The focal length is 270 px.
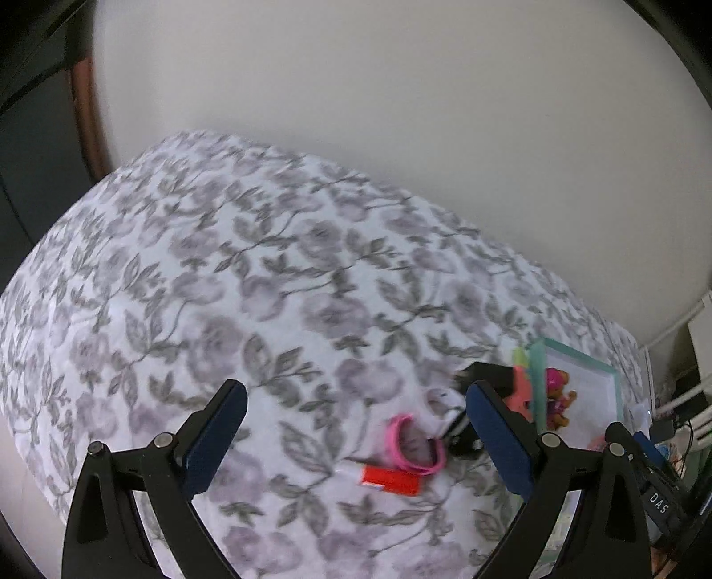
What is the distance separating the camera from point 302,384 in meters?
0.248

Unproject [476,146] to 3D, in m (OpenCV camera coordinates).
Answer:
(0.201, -0.264, 0.363)

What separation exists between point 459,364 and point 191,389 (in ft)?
0.935

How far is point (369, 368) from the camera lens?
10.65 inches

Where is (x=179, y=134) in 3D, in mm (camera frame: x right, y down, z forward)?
(-431, -421, 469)

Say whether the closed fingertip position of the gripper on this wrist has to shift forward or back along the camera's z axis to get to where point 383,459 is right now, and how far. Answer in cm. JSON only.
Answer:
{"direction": "forward", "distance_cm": 9.3}

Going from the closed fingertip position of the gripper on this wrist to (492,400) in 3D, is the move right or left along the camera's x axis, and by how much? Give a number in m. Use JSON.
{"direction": "right", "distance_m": 0.052}

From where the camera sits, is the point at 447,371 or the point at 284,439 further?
the point at 447,371

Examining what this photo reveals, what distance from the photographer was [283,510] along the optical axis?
0.181 m

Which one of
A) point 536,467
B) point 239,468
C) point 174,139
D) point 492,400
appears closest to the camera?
point 536,467

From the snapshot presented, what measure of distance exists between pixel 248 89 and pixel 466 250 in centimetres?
54.2

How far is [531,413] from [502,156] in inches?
15.25

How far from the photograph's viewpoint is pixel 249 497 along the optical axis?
7.12 inches

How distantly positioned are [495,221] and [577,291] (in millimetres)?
240

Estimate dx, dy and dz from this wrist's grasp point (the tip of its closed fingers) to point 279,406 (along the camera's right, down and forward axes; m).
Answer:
(-0.068, 0.057, 0.102)

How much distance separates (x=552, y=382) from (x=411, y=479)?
0.216m

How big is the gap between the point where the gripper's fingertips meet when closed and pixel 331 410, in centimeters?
12.8

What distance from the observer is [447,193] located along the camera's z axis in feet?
1.459

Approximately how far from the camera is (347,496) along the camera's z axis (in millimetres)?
199

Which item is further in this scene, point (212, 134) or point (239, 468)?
point (212, 134)

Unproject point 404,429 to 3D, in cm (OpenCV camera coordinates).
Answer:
(4.8, 11.9, 24.3)

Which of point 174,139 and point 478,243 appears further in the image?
point 174,139

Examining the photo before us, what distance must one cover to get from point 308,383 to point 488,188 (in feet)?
1.387

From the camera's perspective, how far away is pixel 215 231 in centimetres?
32.6

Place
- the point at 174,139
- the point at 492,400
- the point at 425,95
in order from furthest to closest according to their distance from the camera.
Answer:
the point at 174,139
the point at 425,95
the point at 492,400

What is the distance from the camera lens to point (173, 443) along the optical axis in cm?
6.1

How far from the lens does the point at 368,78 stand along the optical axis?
13.47 inches
